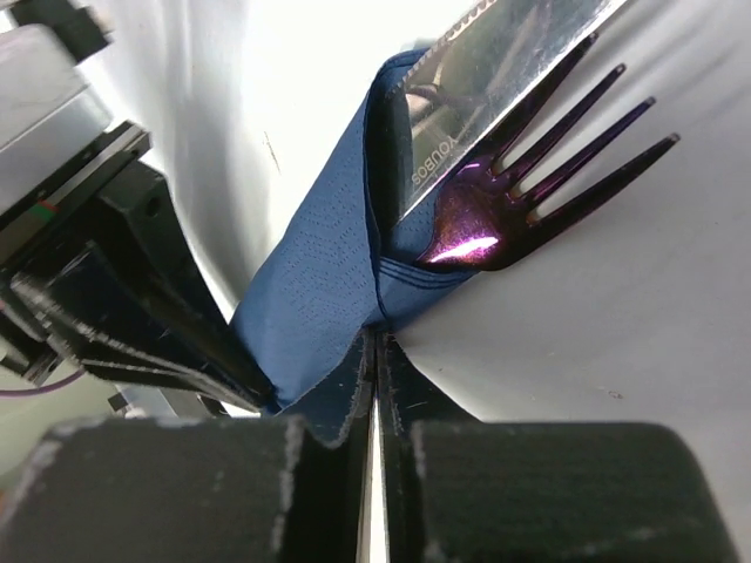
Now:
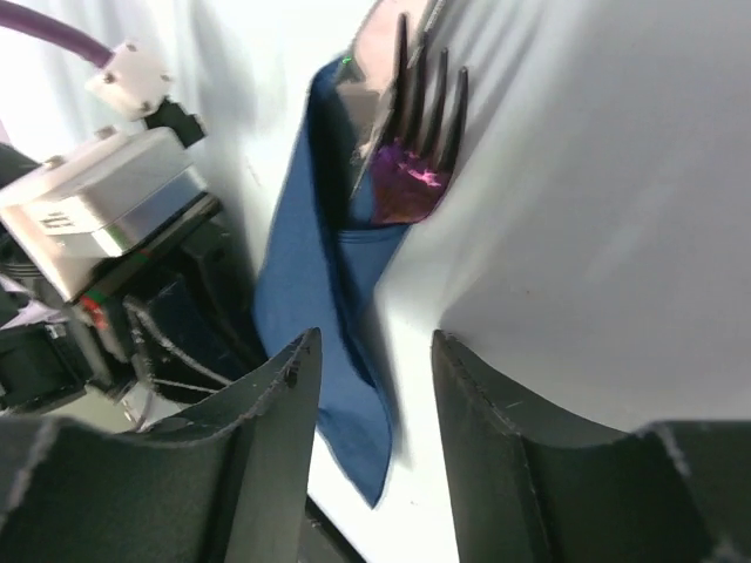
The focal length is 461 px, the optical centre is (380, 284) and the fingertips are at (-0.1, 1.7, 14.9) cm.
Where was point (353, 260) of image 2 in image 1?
[387, 298]
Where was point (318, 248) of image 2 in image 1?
[357, 268]
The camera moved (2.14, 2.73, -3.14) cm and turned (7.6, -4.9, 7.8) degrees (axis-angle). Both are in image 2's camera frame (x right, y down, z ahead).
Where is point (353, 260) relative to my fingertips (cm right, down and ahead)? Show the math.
In image 1: (387, 298)
Lens distortion: small
With the camera's turn undone = (387, 298) rotated by (-7.6, 4.9, -7.8) degrees = (433, 356)
Parallax in y = 356 - 260 = 96 px
Pixels from centre = 356 - 284 = 72 px
Depth = (focal length * move down - pixels from centre * move ahead) / parallax = (461 * 2.73 - 72 * (-3.14)) / 96 = (1258.53 - (-226.08)) / 96 = 1484.61 / 96 = 15.5 cm
Right of the camera = (x - centre x) * depth / focal length = (353 - 380) * 15.5 / 461 = -0.9 cm
Down from the camera = (y - centre y) * depth / focal length = (260 - 284) * 15.5 / 461 = -0.8 cm
From the fingertips = (right, down, depth) - fingertips = (-0.9, -0.8, 15.5) - (-0.1, 1.7, 14.9) = (-0.8, -2.5, 0.6) cm
Would closing now pinch that exact spot? no
